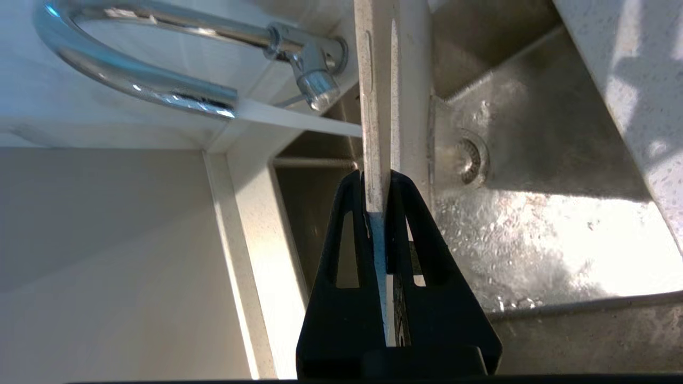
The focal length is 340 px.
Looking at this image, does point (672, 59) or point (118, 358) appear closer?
point (672, 59)

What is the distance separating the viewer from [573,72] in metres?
0.45

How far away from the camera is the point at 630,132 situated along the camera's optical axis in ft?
0.80

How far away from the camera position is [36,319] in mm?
531

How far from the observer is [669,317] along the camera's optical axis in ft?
1.27

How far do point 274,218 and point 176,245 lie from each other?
21.7 cm

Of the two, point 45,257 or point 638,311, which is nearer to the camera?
point 638,311

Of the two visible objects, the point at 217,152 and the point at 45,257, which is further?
the point at 217,152

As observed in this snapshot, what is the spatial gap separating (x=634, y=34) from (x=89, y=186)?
0.80 m

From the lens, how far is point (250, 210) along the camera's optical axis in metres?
0.74

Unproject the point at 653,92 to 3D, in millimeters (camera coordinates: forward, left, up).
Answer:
(231, -214, 69)

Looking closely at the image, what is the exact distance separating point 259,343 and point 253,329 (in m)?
0.03

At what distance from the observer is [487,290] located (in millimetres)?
557

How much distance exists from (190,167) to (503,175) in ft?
2.09

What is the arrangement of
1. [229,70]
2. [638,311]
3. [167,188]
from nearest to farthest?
[638,311], [229,70], [167,188]

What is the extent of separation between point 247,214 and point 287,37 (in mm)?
412

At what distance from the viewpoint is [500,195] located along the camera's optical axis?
543 millimetres

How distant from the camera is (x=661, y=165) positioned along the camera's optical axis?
0.23m

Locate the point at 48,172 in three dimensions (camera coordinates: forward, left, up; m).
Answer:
(0.617, 0.531, 0.037)

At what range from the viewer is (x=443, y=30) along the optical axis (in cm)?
41.7

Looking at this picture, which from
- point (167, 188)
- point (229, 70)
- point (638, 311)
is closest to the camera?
point (638, 311)

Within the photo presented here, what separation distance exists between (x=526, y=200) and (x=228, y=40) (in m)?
0.47

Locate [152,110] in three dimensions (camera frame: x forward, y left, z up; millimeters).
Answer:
(584, 322, 141)
